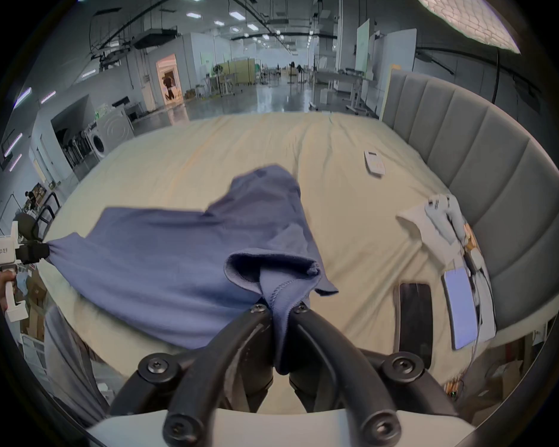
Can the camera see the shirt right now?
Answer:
Yes
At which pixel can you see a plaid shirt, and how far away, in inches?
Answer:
I'd need a view that shows the plaid shirt, and this one doesn't.
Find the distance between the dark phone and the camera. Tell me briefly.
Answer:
Roughly 7.1 inches.
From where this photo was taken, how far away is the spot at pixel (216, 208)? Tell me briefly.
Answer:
Roughly 12.6 inches.
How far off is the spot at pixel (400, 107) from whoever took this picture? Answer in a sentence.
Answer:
It's 21.5 inches away.
